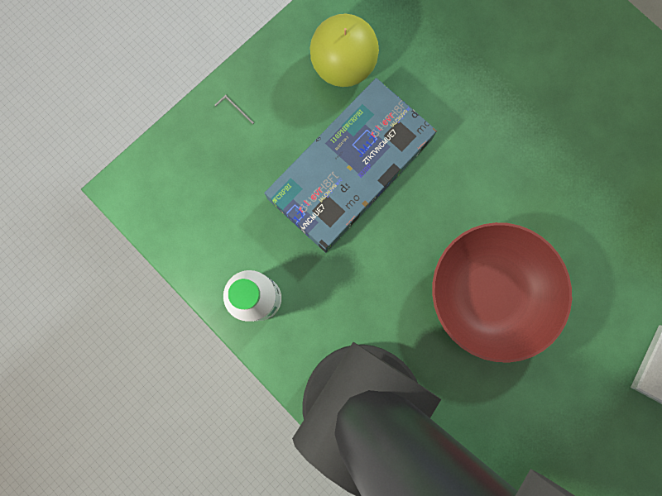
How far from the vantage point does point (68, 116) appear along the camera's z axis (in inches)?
57.50

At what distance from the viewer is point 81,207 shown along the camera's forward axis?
142.6 centimetres

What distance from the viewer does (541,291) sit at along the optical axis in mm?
607

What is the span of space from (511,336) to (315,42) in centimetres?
40.7

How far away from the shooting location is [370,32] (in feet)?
1.963

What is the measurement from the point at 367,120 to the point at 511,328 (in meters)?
0.296

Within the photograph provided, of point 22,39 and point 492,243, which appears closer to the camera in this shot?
point 492,243

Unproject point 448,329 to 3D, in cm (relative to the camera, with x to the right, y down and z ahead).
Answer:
(12.9, 8.9, 57.4)

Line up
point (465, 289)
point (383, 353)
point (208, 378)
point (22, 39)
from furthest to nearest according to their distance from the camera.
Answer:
1. point (22, 39)
2. point (208, 378)
3. point (465, 289)
4. point (383, 353)

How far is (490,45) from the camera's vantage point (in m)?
0.664

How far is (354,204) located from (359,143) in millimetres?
73

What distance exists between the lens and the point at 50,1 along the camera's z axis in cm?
150.7

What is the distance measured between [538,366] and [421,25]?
0.446m

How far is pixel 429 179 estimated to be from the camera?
25.24 inches

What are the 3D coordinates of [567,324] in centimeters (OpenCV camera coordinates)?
(27.9, 9.0, 61.7)

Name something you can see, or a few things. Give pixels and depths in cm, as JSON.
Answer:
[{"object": "box", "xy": [350, 164], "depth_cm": 60.7}, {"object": "bottle", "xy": [251, 296], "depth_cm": 50.7}]

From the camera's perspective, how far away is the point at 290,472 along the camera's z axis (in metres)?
1.333

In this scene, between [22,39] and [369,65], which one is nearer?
[369,65]
